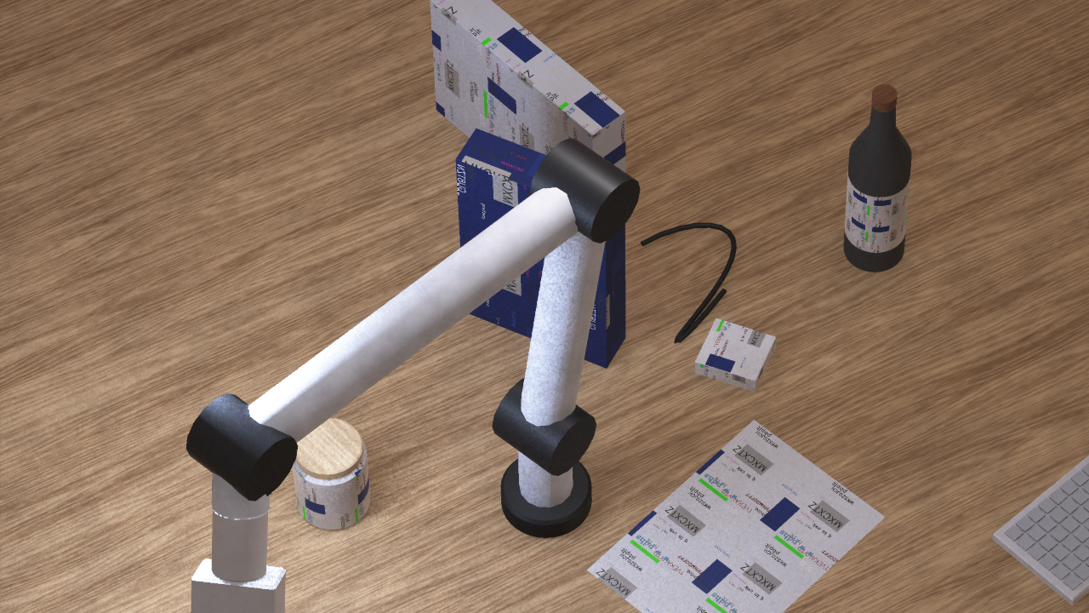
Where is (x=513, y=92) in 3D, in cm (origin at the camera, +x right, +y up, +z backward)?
(-3.8, 26.4, -543.1)

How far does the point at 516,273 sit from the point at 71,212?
2.963ft

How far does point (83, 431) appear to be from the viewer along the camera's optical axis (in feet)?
17.53

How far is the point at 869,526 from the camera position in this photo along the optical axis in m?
5.24

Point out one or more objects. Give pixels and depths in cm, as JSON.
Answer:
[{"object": "box", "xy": [735, 355], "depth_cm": 536.5}, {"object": "jar", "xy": [332, 476], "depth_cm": 516.2}]

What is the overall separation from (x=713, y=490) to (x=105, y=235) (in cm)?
85.3

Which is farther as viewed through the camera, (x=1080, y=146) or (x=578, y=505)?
(x=1080, y=146)

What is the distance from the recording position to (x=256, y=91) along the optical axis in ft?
18.57

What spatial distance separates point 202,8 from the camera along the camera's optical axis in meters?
5.75

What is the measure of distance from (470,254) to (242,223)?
0.76 metres

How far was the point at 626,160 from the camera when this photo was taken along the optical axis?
5.58 metres

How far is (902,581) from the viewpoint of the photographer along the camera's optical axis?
519.2 cm

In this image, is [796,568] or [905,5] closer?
[796,568]

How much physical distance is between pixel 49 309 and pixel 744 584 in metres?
0.95

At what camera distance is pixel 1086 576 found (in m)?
5.17

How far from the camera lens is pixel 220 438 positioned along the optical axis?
15.640 feet

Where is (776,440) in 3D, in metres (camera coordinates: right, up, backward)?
(0.280, -0.162, -5.317)

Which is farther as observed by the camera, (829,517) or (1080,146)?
(1080,146)
